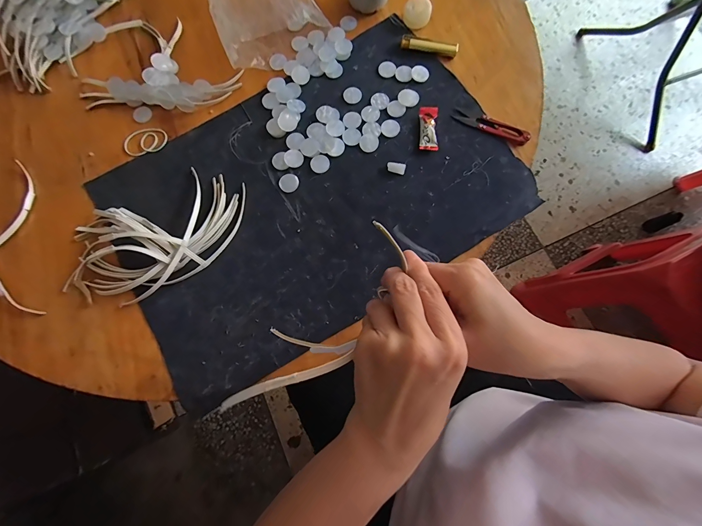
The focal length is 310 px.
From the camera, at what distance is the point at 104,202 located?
0.402 meters

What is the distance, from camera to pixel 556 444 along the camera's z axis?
0.216 metres

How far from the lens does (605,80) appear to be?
4.099ft

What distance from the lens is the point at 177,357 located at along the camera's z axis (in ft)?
1.165

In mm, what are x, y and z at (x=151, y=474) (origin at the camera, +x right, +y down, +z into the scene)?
(-590, 624, 904)

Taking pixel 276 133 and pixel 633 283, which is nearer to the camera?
pixel 276 133

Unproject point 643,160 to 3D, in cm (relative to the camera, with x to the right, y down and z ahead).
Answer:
(111.3, -38.9, 116.5)

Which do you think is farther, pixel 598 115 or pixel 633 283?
pixel 598 115

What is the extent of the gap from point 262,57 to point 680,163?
1.569m

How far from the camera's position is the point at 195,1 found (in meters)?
0.485

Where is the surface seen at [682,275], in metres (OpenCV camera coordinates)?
(0.658, 0.025, 0.609)

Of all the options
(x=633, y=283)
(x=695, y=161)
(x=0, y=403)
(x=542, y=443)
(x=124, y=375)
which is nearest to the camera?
(x=542, y=443)

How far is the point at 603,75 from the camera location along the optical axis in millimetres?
1255

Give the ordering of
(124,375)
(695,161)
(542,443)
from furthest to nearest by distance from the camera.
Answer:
(695,161), (124,375), (542,443)

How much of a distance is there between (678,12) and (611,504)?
5.826ft

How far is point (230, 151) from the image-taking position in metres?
0.418

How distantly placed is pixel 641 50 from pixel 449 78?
1533 mm

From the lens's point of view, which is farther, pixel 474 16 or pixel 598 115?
pixel 598 115

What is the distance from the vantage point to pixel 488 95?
43.6 cm

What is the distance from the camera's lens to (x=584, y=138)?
1194 millimetres

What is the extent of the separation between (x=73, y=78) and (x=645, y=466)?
0.755 metres

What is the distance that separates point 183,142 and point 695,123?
6.025ft

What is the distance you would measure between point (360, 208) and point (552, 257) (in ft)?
3.219
